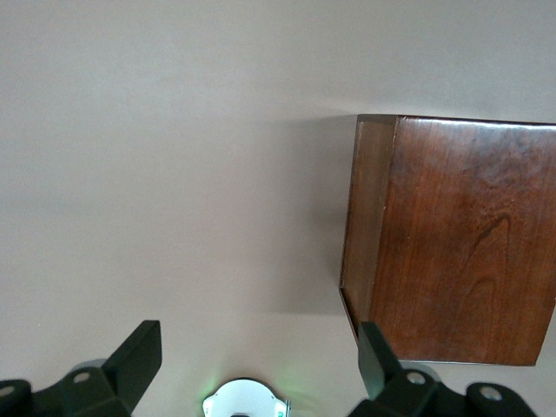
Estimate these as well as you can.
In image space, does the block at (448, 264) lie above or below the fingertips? above
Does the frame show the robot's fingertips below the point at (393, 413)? no
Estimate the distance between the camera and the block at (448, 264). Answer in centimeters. 44.5
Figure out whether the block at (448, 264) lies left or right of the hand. right
